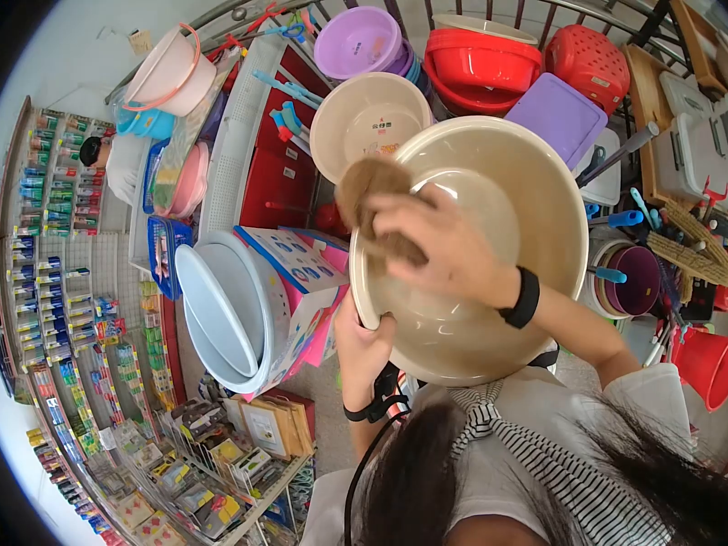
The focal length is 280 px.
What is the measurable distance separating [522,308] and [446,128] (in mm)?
208

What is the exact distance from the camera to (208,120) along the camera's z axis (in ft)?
2.427

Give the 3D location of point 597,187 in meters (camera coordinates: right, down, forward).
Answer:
(0.827, -0.309, 0.698)

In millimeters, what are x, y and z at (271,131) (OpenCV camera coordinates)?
(-390, -574, 999)

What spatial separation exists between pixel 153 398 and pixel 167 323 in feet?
2.694

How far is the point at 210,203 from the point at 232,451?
1.243 metres

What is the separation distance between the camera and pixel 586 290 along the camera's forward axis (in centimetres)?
68.8

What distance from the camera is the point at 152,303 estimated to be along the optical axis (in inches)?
71.78

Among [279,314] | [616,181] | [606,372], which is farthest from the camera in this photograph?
[616,181]

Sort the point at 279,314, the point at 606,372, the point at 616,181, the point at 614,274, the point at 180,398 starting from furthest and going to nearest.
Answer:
the point at 180,398, the point at 616,181, the point at 279,314, the point at 614,274, the point at 606,372

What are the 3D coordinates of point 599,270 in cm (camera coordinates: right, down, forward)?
(46.6, -0.3, 40.8)

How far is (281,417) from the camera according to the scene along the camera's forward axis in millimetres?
1388

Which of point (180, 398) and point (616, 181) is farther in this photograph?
point (180, 398)

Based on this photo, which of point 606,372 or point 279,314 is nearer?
point 606,372

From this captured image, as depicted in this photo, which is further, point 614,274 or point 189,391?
point 189,391

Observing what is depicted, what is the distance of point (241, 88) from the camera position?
2.561 ft

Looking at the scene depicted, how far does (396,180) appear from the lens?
26.7cm

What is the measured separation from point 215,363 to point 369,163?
68.0 centimetres

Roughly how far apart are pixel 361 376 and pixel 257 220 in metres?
0.841

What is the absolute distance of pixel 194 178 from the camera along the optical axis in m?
0.776

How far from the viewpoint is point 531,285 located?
0.803ft

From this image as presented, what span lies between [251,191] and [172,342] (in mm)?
1914

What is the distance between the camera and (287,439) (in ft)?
4.611
